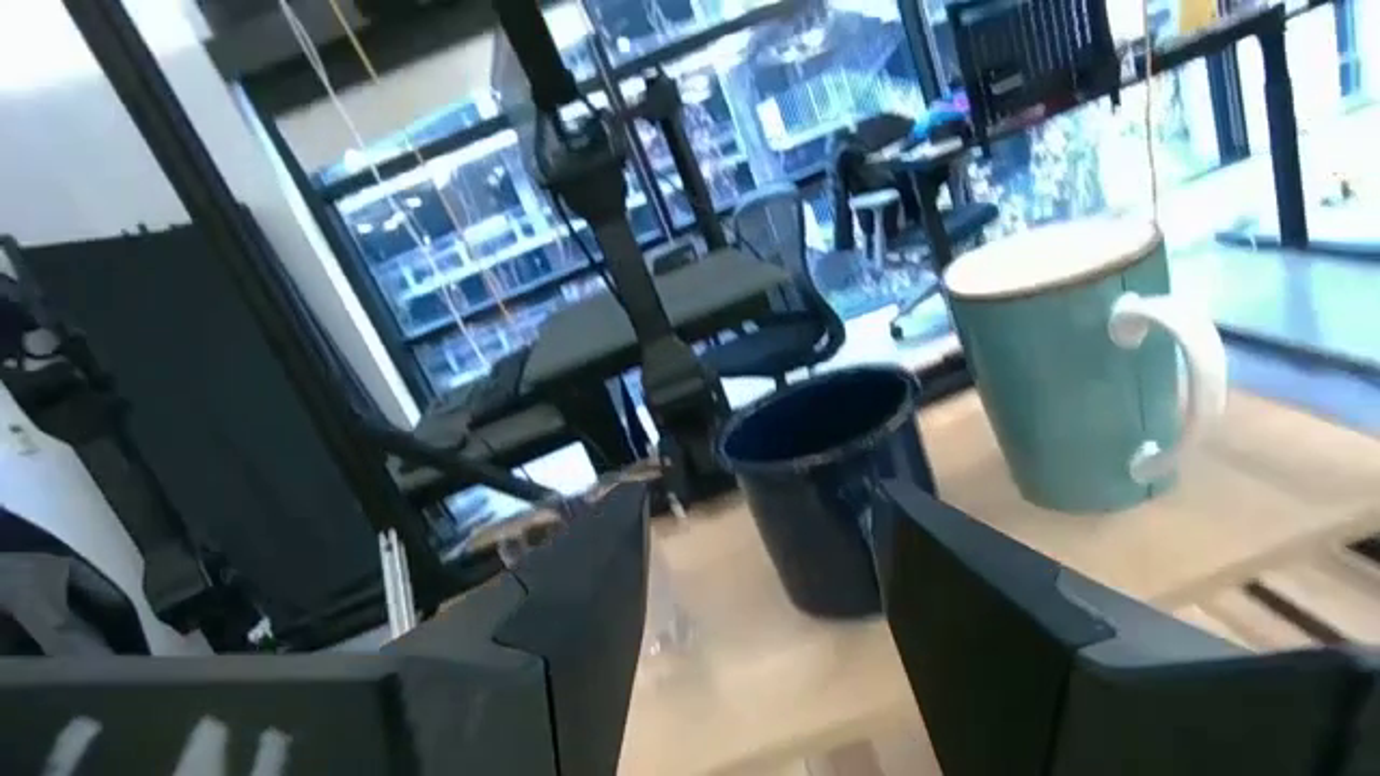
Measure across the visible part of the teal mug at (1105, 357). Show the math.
Real size ~ 10.3 cm
Edges: (984, 402), (1209, 320)
Apparent size = sqrt((1209 - 984)**2 + (402 - 320)**2) = 239 px
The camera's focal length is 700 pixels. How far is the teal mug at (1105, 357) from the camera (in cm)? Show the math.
Depth = focal length * real size / apparent size = 700 * 10.3 / 239 = 30.2 cm
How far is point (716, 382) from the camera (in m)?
0.810
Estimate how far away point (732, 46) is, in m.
3.469
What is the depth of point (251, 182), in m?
3.266
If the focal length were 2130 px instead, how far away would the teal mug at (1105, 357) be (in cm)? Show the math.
Depth = focal length * real size / apparent size = 2130 * 10.3 / 239 = 91.8 cm
